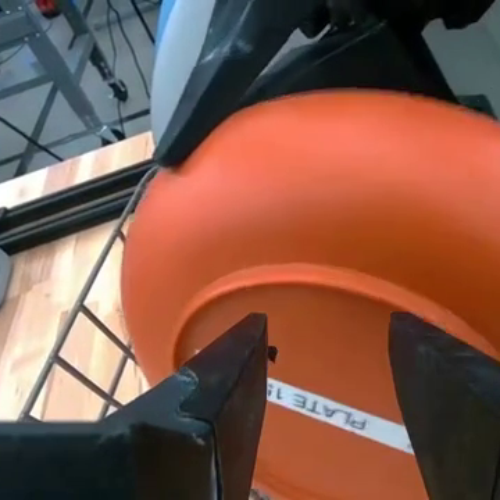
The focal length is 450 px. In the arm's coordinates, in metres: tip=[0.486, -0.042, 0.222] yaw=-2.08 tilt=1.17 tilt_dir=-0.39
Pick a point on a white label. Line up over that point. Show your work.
White label: pixel (343, 411)
Going straight down, the gripper lands at: (358, 394)
Gap right in the picture: about -0.007 m
Gap up in the picture: about 0.002 m
Picture right, in the arm's axes = (cos(yaw), sin(yaw)) = (cos(-2.08), sin(-2.08)) = (-0.487, -0.873)
Picture up, in the arm's axes = (-sin(yaw), cos(yaw)) = (0.873, -0.487)
Move = gap right * picture right + gap up * picture up = -0.007 * (-0.487, -0.873) + 0.002 * (0.873, -0.487) = (0.005, 0.005) m
New position = tip + move = (0.486, -0.042) + (0.005, 0.005) = (0.491, -0.037) m
Length of the move = sqrt(0.005^2 + 0.005^2) = 0.007 m
Lined up already (within 0.02 m)? 0.007 < 0.02, so yes
